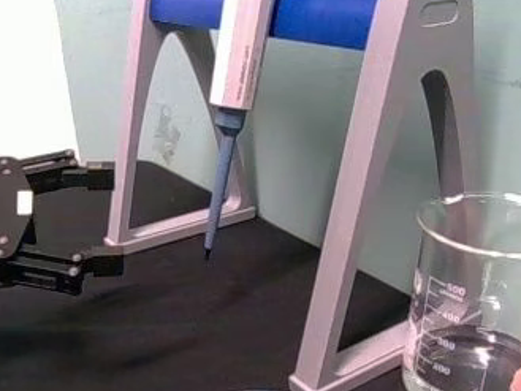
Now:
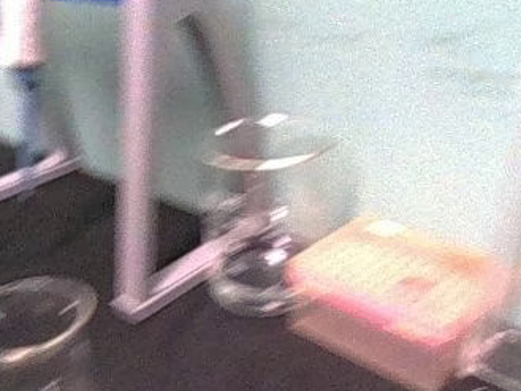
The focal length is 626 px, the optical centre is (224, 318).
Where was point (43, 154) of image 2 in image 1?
[225, 198]
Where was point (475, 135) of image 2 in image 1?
out of view
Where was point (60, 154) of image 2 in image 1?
[240, 198]
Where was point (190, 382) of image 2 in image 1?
out of view
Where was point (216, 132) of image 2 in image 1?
[438, 204]
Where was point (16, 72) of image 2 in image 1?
[218, 114]
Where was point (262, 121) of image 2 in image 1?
[494, 196]
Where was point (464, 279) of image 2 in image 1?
out of view
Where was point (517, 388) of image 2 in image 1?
out of view
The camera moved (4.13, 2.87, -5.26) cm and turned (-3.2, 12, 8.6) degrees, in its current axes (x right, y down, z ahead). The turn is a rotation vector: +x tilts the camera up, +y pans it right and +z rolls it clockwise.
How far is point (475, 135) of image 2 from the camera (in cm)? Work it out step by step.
In image 1: out of view, so can't triangulate
Depth ~ 38.4 cm
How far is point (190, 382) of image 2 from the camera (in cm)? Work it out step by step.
In image 1: out of view, so can't triangulate
Depth ~ 39.8 cm
